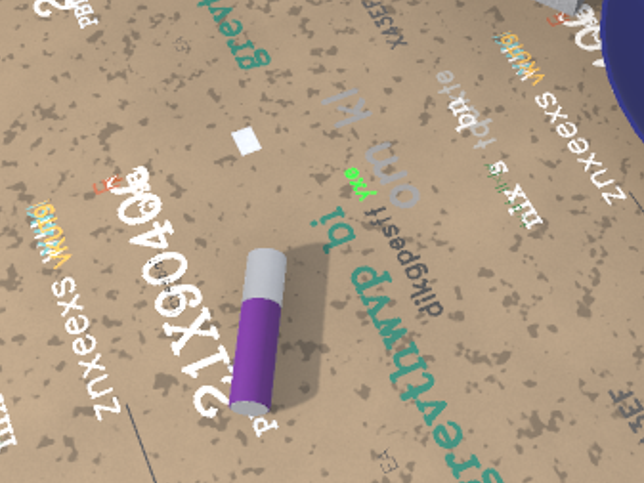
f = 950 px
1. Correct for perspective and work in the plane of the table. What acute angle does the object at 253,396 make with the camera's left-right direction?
~86°
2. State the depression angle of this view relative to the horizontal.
~59°
